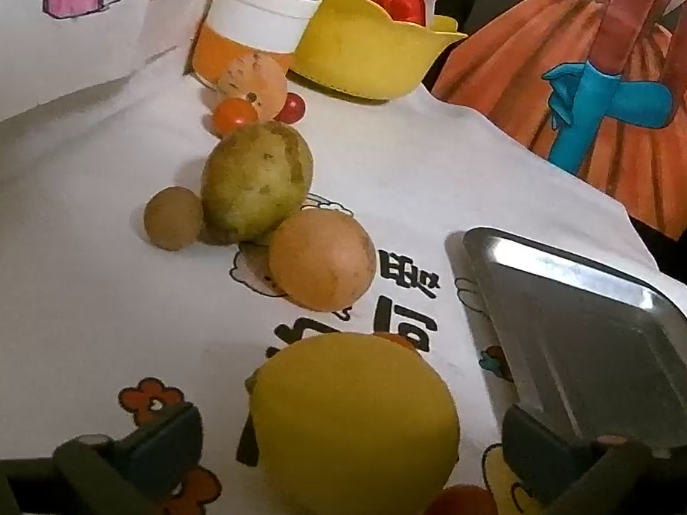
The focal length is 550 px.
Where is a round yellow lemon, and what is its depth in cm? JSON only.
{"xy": [353, 420], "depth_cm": 14.1}
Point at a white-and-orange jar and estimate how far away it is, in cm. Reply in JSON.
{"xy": [263, 7], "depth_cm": 36.9}
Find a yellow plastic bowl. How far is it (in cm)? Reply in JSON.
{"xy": [353, 47], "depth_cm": 45.6}
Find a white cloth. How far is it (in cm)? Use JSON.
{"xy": [10, 330], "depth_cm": 16.5}
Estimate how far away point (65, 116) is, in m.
0.256
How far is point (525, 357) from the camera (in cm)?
28.1
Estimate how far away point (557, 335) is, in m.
0.316
